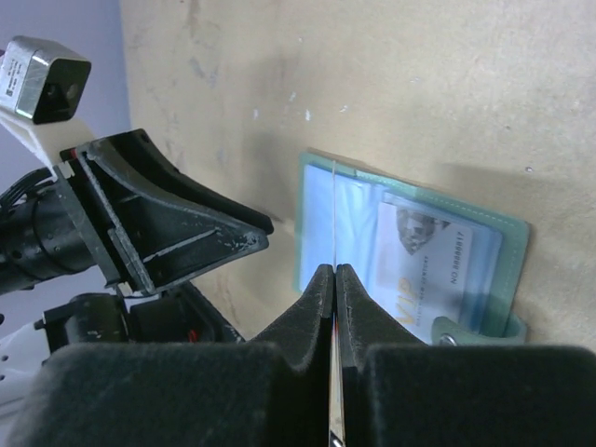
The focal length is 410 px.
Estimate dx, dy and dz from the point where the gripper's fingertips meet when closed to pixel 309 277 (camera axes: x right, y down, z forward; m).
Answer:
(-0.005, 0.022, 0.144)

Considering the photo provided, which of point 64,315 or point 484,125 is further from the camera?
point 64,315

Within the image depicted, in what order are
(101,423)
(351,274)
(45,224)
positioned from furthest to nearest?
(45,224) > (351,274) > (101,423)

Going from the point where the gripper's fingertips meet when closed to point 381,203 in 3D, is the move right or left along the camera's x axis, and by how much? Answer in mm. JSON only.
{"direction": "right", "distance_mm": 31}

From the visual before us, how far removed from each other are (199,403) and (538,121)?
0.524ft

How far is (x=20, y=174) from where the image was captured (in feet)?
2.135

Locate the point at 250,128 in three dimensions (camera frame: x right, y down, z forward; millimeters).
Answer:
(-38, -77, 338)

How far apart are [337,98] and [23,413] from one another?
0.757 feet

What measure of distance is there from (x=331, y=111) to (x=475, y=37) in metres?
0.100

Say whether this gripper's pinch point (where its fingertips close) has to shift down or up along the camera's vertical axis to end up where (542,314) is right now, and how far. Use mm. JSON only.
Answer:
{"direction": "down", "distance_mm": 19}

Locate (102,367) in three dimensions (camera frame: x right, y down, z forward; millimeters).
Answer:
(-16, 12, 35)

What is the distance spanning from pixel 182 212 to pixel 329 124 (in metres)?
0.107

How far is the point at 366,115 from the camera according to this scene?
0.223m

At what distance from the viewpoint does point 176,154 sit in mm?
502

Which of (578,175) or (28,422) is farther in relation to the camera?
(578,175)

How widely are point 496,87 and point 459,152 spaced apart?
3.1 centimetres

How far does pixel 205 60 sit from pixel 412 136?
0.262m

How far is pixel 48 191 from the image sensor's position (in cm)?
27.6

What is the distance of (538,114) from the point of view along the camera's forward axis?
0.145m

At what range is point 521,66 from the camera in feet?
0.485

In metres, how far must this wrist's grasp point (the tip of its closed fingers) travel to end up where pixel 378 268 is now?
0.079

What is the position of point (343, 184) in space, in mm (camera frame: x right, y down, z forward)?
(28, -23, 243)

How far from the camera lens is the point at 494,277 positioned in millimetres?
166

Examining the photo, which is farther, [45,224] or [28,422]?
[45,224]

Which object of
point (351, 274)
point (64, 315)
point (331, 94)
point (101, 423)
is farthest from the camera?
point (64, 315)

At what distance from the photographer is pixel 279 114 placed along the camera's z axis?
29.6cm

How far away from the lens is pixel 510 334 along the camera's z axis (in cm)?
16.0
